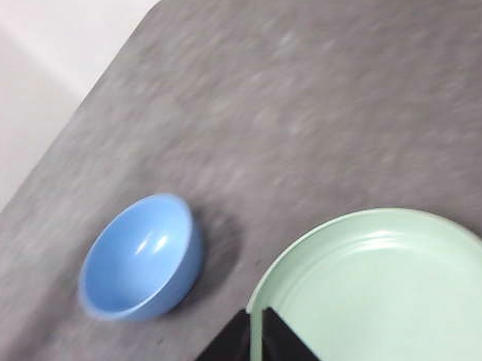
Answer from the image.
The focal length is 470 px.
In which direction, left or right, would the green plate at (407, 306) travel across the frame if it were taken away from the middle? right
Scanning this image left to right, as in English, would you reach the green plate at (407, 306) before or after the centre? after
Which thirds line could the blue bowl at (142, 264) reach without crossing the centre of the frame: left or right? left
